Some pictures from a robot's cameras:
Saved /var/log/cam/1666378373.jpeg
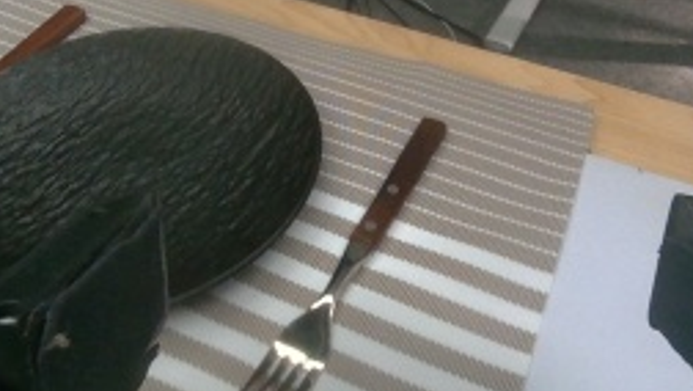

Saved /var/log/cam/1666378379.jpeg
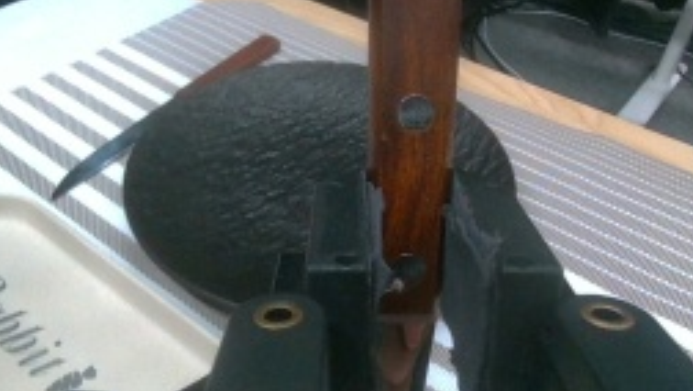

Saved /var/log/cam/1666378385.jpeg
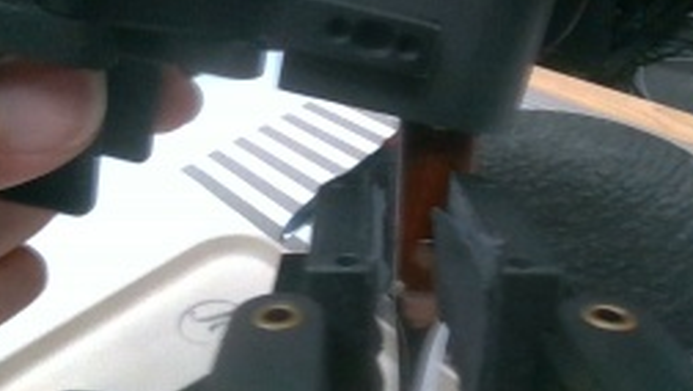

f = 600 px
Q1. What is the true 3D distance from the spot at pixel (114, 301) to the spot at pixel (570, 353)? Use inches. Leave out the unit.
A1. 11.4

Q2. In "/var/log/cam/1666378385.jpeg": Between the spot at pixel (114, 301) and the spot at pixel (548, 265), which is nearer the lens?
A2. spot at pixel (548, 265)

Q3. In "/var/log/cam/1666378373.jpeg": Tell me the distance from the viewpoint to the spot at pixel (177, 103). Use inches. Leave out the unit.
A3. 13.9

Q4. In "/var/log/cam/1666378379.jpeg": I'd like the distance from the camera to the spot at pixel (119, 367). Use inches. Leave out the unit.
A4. 10.0

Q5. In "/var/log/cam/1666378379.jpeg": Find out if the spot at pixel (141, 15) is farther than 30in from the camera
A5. nope

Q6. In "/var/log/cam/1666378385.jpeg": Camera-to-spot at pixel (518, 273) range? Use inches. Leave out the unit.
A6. 2.8

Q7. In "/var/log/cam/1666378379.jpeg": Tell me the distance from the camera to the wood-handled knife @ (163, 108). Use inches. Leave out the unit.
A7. 14.1

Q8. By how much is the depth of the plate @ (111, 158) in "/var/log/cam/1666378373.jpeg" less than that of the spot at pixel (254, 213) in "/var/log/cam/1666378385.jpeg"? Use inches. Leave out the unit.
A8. 1.9

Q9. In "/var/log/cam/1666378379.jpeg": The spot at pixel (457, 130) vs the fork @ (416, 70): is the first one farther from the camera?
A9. yep

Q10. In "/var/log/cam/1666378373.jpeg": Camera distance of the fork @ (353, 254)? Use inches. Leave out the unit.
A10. 11.5

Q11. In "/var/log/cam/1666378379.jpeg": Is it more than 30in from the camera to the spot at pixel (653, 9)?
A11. yep

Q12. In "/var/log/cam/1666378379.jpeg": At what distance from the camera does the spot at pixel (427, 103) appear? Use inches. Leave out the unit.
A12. 3.3

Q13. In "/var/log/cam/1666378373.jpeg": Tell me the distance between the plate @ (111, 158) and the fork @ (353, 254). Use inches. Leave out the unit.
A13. 5.7

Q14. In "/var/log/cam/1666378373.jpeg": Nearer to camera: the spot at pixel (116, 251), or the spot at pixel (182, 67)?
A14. spot at pixel (116, 251)

